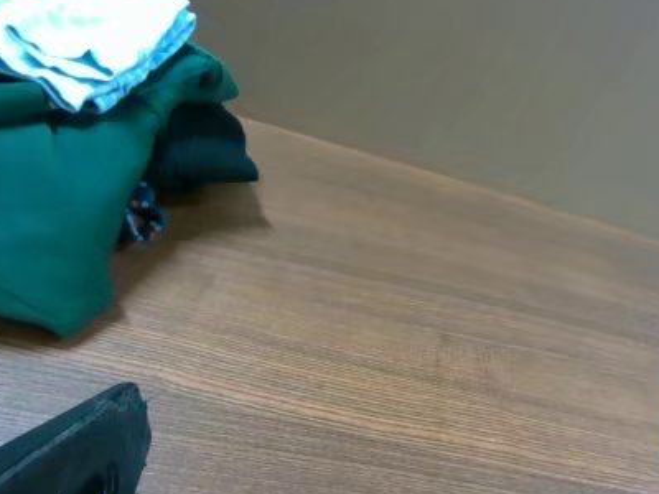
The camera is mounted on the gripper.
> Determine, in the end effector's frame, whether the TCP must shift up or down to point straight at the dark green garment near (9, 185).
Down
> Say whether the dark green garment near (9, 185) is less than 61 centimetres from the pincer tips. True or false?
True
